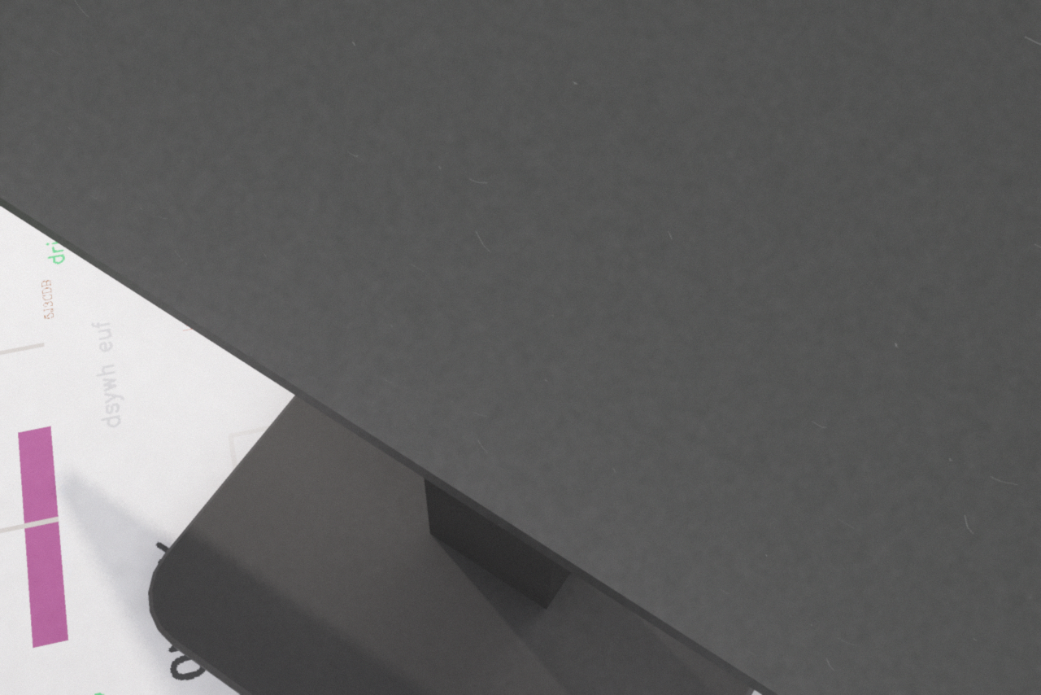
> Identify whichever of the surface at <192, 128> and the surface at <667, 672> lies farther from the camera.
The surface at <667, 672>
> Is distance camera to the surface at <278, 664> smaller than 100 cm? Reply YES or NO.
YES
> What's the camera depth reading for the surface at <480, 676>? Answer in centimeters.
About 49.5 cm
> Distance of the surface at <468, 66> from the lens? Answer in centimeters.
About 22.5 cm
> What distance separates the surface at <221, 358> from the camera? Answer in centimeters.
About 56.4 cm
